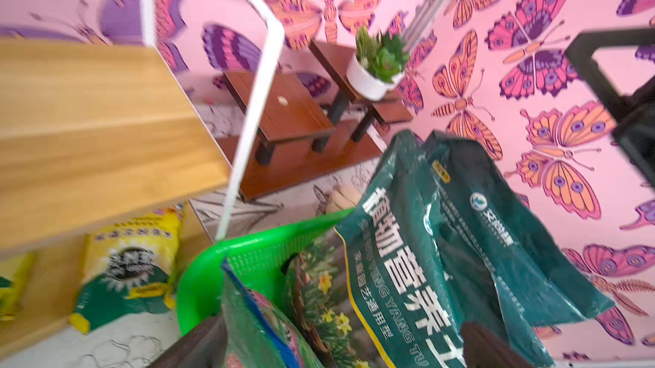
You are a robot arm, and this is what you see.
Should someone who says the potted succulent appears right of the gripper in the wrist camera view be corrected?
no
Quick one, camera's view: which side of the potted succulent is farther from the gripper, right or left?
right
